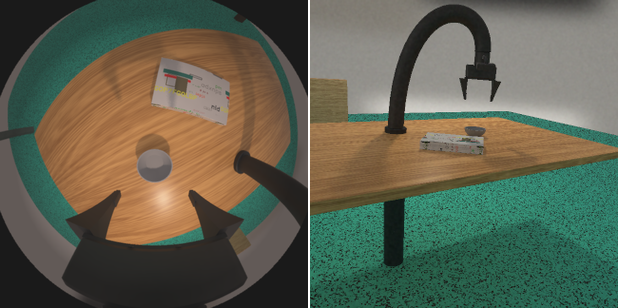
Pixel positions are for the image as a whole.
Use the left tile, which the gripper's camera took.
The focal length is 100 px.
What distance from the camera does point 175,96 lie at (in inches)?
8.42

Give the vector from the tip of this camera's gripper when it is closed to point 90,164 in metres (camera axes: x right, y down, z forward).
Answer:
(-0.211, -0.025, 0.148)

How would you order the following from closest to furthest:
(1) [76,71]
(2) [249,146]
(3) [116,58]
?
1. (3) [116,58]
2. (2) [249,146]
3. (1) [76,71]

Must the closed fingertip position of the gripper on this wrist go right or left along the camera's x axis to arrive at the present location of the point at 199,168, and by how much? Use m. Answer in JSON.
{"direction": "right", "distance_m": 0.139}

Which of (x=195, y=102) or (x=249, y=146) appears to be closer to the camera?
(x=195, y=102)

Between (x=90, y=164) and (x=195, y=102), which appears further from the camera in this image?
(x=90, y=164)

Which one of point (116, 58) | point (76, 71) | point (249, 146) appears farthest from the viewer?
point (76, 71)

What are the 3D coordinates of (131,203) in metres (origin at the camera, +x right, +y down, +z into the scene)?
(-0.078, 0.173, 0.325)

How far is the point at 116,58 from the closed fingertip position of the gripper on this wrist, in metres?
0.382

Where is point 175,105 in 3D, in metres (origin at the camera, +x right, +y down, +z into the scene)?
(0.050, -0.114, 0.220)

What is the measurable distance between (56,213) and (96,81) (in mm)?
2750

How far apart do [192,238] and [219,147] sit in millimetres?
1962

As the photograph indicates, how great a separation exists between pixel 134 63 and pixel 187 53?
0.566 feet

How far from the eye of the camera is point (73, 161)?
0.286 metres

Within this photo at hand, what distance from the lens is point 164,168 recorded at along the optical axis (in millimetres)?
281

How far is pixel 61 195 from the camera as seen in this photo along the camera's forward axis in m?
1.084

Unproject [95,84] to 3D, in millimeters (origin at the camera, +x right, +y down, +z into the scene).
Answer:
(-177, -210, 225)

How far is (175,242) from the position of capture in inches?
52.47

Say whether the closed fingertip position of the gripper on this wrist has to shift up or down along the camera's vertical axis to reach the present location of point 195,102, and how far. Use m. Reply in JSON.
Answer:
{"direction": "up", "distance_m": 0.187}

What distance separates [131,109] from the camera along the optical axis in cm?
24.9

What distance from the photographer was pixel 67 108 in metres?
0.238

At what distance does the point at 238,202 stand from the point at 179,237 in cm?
149.0

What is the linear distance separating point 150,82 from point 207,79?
0.160 meters

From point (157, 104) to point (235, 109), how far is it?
27.0 cm

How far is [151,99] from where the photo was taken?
243mm

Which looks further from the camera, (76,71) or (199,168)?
(76,71)

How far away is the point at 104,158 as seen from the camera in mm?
283
